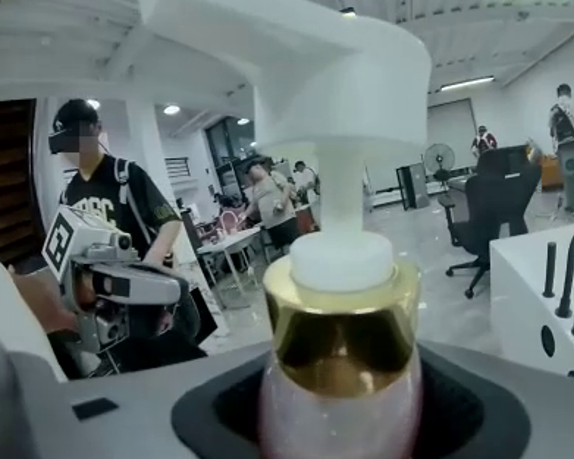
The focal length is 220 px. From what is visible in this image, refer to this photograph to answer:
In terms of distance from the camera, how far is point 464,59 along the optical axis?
2693 millimetres

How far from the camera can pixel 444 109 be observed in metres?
4.178

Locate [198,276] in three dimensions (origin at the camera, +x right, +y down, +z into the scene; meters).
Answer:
(-0.784, 0.404, 1.962)

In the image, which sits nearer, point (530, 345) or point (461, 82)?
point (530, 345)

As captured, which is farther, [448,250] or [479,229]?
[448,250]

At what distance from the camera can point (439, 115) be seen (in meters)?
4.285

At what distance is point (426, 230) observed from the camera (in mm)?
2905

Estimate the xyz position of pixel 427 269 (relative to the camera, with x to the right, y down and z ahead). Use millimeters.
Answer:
(1384, 402, 1889)

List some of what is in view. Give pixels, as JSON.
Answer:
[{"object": "bottle", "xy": [339, 412]}]

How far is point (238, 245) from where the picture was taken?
2789mm

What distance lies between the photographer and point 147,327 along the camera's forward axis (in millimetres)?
232

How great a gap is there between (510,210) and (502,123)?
525.5 centimetres

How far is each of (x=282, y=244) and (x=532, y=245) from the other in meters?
3.119

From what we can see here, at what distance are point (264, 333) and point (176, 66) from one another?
3017mm

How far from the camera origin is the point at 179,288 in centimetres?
21.9

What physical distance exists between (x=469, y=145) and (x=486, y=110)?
3.398ft

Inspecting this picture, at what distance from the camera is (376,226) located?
412.8 centimetres

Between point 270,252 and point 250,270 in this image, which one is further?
point 270,252
